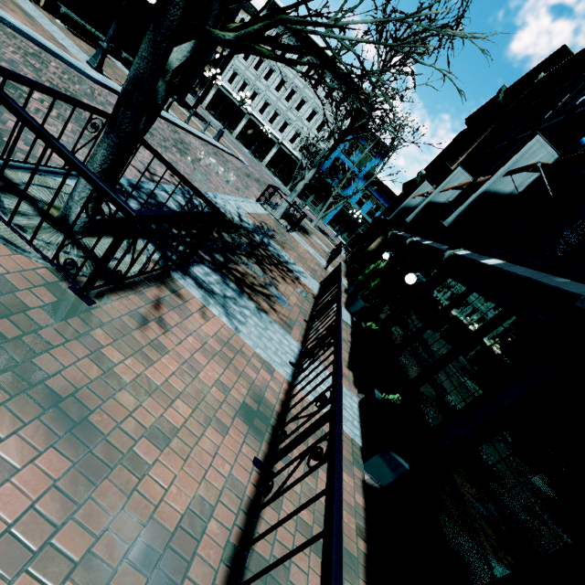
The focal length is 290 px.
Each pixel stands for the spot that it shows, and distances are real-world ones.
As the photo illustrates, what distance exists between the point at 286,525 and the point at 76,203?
3.85 metres

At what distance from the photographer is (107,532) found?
5.71 ft

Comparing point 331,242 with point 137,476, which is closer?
point 137,476

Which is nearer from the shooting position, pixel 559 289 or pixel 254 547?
pixel 254 547

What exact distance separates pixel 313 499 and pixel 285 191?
109 ft

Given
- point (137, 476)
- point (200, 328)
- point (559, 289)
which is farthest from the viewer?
point (559, 289)

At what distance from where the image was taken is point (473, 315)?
19.5 ft

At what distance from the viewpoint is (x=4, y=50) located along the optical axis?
6.20m

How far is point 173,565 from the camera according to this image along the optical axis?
1.85m

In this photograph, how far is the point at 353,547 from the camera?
2.94 metres

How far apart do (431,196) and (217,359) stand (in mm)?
12153

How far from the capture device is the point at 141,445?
2225mm

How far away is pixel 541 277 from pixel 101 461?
19.8ft

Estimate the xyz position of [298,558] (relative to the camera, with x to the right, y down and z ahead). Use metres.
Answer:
(0.05, 2.23, 2.44)

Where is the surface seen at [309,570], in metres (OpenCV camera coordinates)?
(0.14, 2.33, 2.44)

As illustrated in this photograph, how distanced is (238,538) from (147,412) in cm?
120

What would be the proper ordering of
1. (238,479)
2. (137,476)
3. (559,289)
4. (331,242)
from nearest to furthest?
(137,476)
(238,479)
(559,289)
(331,242)

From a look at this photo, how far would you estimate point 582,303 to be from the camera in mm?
3449

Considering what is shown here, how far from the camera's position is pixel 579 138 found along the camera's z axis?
798 cm

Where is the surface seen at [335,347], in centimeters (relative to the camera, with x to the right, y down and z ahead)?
(54, 69, 366)

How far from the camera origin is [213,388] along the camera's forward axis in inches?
125

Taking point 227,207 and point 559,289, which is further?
point 227,207

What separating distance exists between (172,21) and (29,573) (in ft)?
12.1
